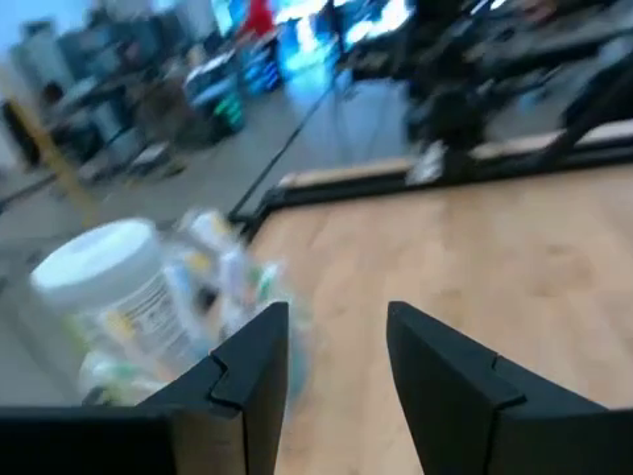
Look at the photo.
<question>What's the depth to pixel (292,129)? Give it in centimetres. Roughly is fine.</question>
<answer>455</answer>
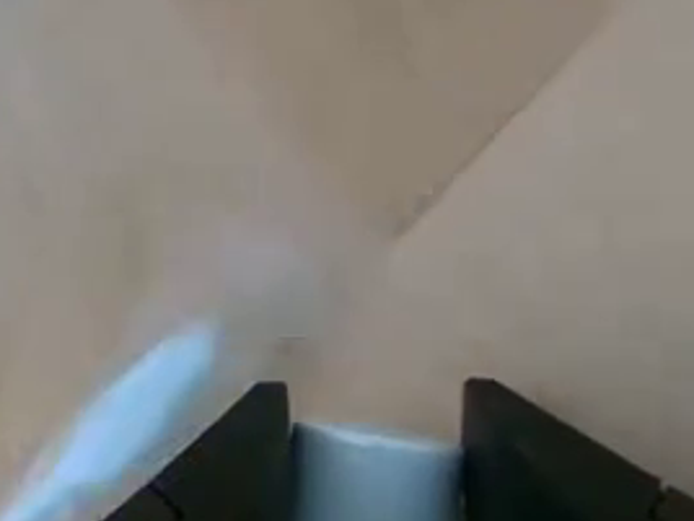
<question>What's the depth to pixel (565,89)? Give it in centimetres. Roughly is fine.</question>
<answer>12</answer>
